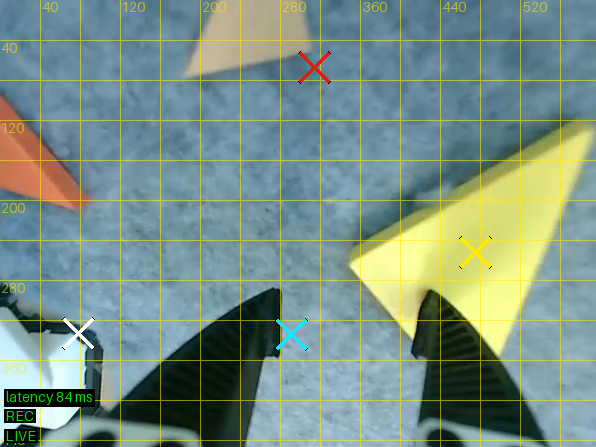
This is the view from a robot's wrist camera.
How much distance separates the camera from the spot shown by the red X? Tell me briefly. Somewhere near 112 mm.
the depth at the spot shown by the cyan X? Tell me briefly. Maybe 157 mm.
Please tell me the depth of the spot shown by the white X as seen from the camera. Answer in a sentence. I'd say 188 mm.
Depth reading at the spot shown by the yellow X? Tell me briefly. Looks like 115 mm.
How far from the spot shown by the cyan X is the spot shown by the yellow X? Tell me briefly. Approximately 75 mm.
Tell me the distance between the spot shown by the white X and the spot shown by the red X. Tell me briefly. ~158 mm
